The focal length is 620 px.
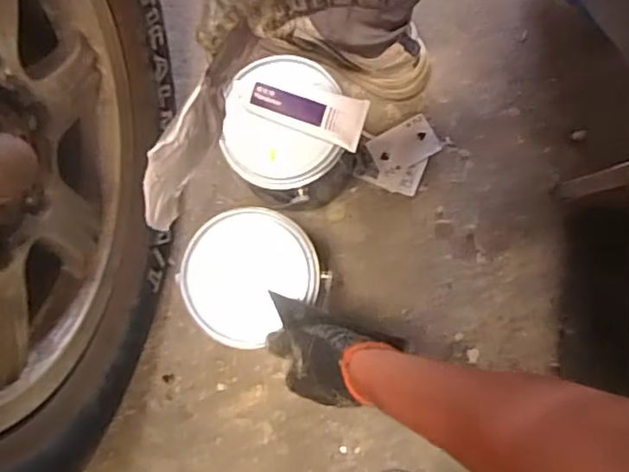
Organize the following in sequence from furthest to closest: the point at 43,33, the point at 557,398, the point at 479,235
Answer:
the point at 479,235 → the point at 43,33 → the point at 557,398

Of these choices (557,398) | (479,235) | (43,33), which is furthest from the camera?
(479,235)

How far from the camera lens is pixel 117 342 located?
664mm

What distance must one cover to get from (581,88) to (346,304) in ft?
1.331

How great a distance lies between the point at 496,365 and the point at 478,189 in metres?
0.220

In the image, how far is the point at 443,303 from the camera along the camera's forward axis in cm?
77.0

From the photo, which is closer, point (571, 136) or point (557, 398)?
point (557, 398)

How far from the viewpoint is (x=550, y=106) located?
78.8cm

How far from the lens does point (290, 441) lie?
0.763 meters

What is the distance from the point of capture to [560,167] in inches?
30.37

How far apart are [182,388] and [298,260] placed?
0.853 ft

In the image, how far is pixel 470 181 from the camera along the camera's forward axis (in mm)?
789

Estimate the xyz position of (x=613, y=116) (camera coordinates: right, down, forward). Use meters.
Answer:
(0.373, -0.150, 0.769)

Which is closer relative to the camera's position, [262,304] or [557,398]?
[557,398]

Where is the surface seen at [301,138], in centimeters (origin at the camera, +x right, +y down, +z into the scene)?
(-1.4, -10.3, 65.0)

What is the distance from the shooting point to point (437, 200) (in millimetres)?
791

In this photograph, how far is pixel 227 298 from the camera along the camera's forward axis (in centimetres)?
64.5

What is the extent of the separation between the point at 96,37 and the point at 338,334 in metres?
0.378

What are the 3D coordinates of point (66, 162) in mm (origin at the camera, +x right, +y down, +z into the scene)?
(-257, -76, 636)

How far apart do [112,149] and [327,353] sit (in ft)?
1.125

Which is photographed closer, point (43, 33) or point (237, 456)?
point (43, 33)

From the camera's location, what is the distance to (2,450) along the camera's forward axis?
1.571ft

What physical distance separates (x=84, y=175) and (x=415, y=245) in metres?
0.404
